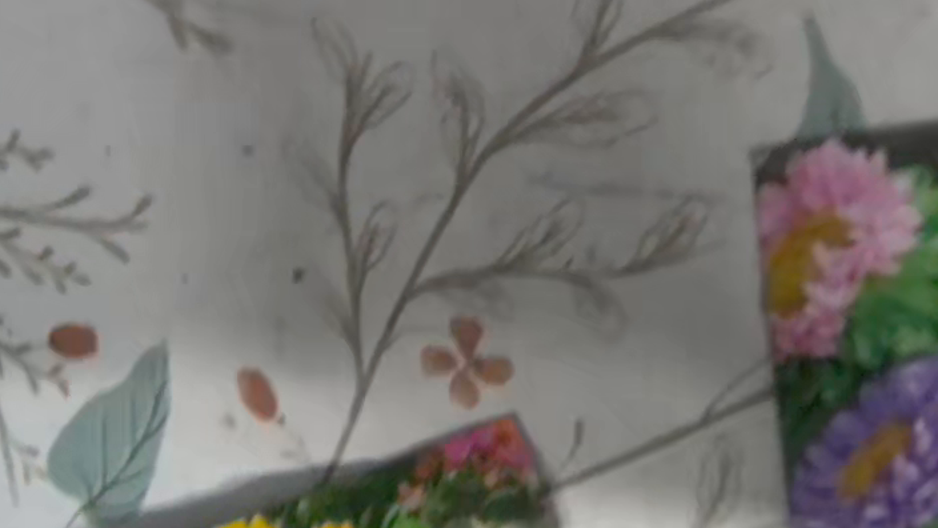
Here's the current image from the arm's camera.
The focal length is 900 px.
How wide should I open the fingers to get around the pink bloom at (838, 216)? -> 1.8 cm
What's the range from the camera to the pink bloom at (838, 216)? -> 11.1 cm
